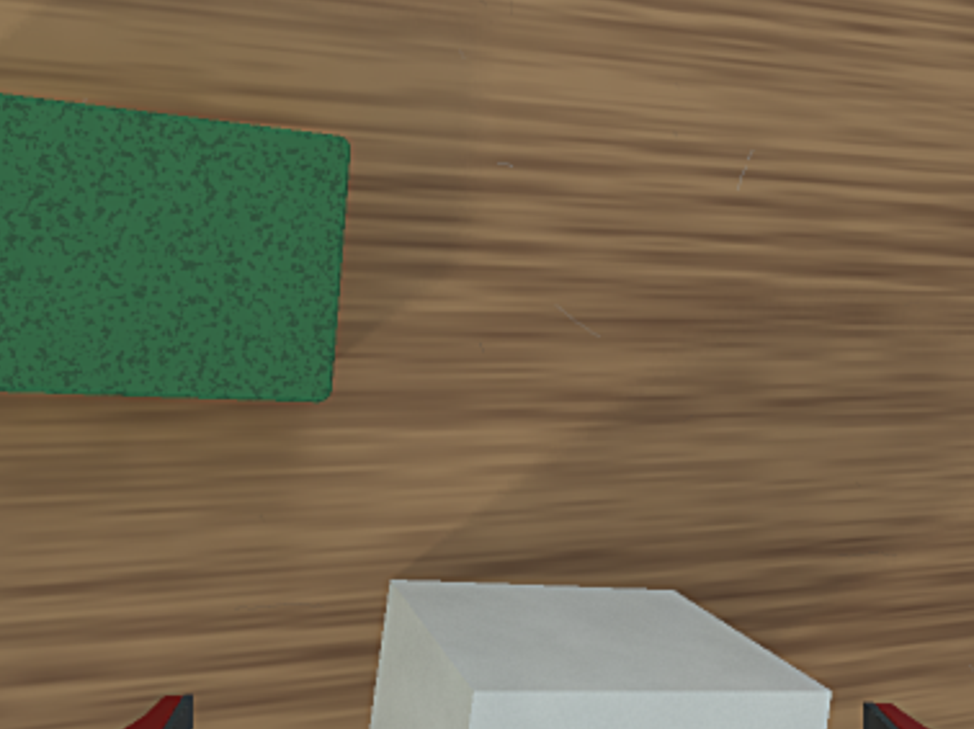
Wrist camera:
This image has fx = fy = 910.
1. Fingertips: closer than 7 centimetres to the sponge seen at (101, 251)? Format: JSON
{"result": false}
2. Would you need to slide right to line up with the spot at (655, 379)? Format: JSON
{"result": true}
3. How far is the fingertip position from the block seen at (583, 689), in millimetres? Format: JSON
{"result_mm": 84}
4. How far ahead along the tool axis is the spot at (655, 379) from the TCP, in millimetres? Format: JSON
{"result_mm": 161}
